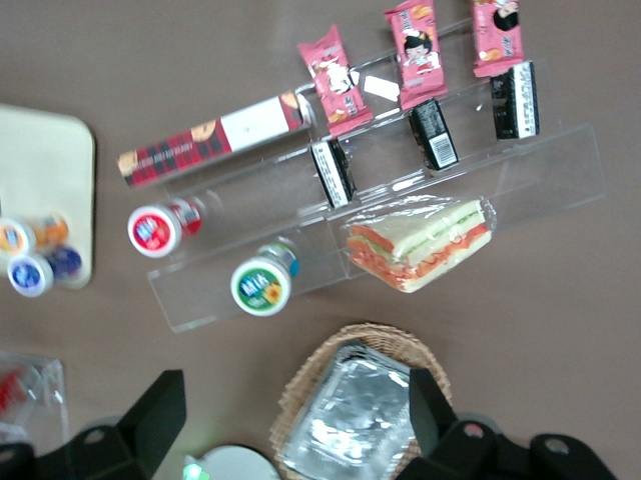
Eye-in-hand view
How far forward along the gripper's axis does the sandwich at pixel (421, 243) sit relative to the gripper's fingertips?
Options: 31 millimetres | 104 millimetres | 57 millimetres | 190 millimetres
190 millimetres
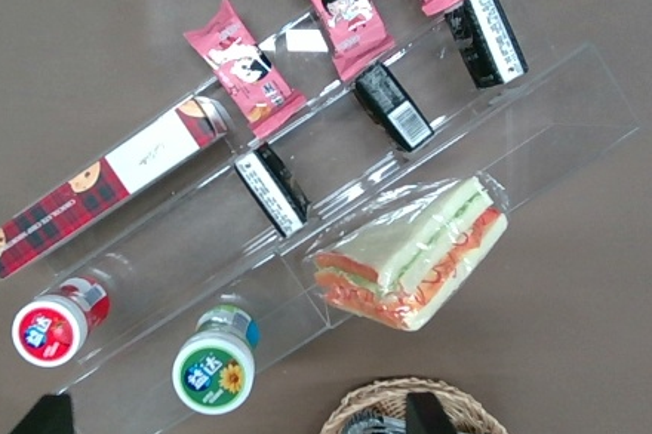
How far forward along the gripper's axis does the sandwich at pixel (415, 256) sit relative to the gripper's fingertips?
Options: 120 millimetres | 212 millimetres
212 millimetres
